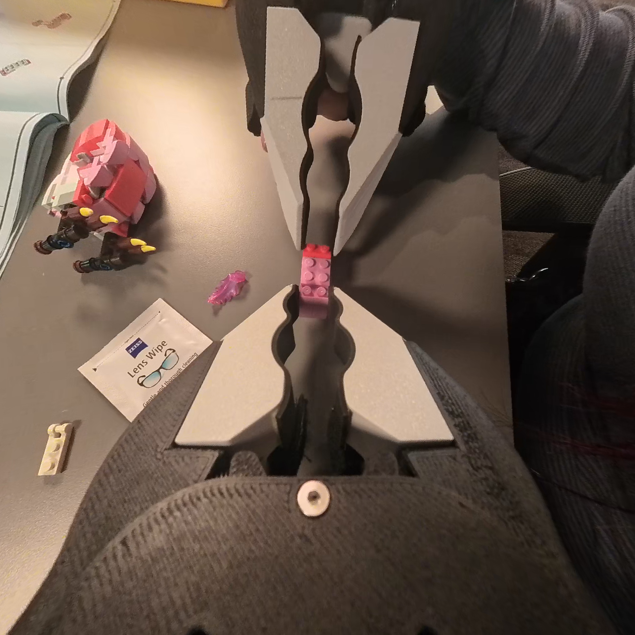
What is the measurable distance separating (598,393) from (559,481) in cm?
6.2

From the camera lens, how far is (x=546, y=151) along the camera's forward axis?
21.8 cm

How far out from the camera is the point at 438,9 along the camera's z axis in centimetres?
11.2

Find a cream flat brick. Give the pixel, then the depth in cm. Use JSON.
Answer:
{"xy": [55, 448], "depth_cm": 12.8}

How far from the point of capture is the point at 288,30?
0.116 meters

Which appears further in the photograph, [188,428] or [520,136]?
[520,136]

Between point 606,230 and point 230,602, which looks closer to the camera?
point 230,602

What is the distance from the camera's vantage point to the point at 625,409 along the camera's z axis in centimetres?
15.3

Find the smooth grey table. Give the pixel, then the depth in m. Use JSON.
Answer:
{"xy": [192, 113], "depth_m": 0.222}

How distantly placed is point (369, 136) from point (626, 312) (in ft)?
0.535

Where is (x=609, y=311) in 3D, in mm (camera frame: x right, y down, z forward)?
(164, -3, 150)

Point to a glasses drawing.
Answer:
[169, 362]

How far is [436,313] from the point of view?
0.544ft

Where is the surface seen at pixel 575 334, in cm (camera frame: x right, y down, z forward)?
(20.2, 1.4, 20.9)

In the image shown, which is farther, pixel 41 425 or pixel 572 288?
pixel 572 288

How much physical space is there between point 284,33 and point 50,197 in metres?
0.165

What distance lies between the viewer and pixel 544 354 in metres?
0.224

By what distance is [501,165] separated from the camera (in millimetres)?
389

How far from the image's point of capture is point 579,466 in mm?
166

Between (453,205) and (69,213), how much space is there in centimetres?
23.5
